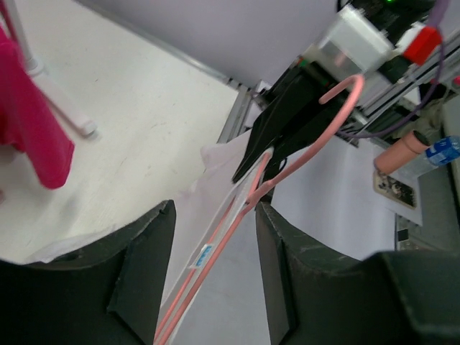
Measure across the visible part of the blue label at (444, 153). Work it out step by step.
Real size: about 6.4 cm
Endpoints: (437, 141), (449, 162)
Apparent size = sqrt((449 - 437)^2 + (162 - 141)^2) = 24 px
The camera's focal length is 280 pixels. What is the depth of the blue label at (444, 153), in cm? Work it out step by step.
Distance = focal length * real size / apparent size = 280 * 6.4 / 24 = 74.7 cm
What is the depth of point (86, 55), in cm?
63.6
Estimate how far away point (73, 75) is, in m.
0.60
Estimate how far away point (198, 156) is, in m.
0.63
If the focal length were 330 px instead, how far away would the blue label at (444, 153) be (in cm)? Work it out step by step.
Distance = focal length * real size / apparent size = 330 * 6.4 / 24 = 88.0 cm
